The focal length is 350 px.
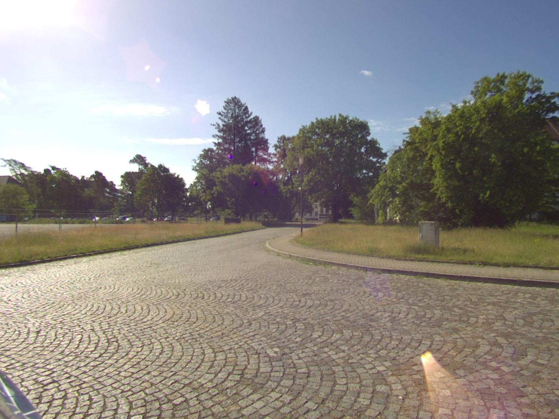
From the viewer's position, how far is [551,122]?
27564mm

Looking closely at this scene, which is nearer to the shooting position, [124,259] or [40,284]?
[40,284]

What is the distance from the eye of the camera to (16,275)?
1083 cm

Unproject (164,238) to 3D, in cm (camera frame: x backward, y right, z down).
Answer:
(-2476, -810, 196)

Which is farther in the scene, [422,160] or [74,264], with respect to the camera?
[422,160]

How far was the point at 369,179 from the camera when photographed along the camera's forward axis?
53.2 metres

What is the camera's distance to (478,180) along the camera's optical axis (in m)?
27.3

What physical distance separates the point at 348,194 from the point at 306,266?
2265 inches

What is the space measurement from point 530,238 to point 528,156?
46.9ft

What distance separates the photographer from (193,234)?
2985cm

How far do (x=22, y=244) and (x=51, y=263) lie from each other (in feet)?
13.3

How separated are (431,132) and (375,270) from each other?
807 inches

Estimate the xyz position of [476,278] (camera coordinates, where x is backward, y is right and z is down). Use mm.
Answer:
(-8753, 4899, 1679)

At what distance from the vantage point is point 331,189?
184 feet

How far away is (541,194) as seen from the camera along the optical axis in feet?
77.5

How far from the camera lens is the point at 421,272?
31.6ft

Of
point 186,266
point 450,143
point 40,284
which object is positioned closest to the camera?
point 40,284

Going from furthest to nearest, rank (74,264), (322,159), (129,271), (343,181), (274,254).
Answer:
(343,181), (322,159), (274,254), (74,264), (129,271)

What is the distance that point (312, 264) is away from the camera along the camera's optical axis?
13011mm

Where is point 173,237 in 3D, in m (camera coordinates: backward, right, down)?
(-25.15, -7.56, 1.98)

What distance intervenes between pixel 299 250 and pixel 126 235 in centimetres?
1383

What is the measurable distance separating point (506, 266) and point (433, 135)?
19.3 meters

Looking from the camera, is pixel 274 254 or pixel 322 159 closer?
pixel 274 254
